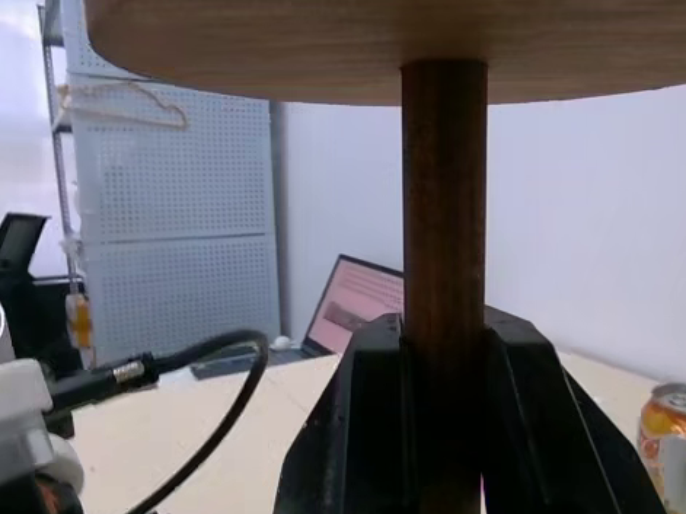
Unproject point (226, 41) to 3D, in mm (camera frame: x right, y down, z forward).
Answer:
(-14, -26, 72)

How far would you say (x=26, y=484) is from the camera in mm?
140

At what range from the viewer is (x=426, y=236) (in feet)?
0.262

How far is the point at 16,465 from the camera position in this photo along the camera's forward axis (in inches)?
5.33

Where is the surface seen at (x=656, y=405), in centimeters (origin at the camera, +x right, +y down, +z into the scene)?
(19.7, 9.3, 34.6)

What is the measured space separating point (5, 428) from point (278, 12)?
11.8 centimetres

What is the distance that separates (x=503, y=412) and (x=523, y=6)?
46 mm

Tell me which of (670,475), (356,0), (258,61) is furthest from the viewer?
(670,475)

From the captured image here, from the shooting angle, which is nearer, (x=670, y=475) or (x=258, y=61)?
(x=258, y=61)

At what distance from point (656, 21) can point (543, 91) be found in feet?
0.133

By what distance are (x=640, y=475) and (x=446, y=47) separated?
5.5 cm

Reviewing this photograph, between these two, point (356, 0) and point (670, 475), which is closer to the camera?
point (356, 0)

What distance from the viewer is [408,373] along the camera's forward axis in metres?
0.074

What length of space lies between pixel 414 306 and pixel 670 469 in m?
0.332

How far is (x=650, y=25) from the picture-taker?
2.56 inches

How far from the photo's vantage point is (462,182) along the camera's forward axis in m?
0.079

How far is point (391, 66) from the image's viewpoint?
8.1 cm

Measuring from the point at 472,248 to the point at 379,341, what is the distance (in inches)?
0.73

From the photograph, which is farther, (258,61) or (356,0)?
(258,61)

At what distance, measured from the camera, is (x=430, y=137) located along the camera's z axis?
79mm

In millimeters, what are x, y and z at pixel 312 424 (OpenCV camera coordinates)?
(-4, 20, 70)

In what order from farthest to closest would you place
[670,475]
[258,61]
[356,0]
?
1. [670,475]
2. [258,61]
3. [356,0]

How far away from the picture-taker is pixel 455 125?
0.079 m
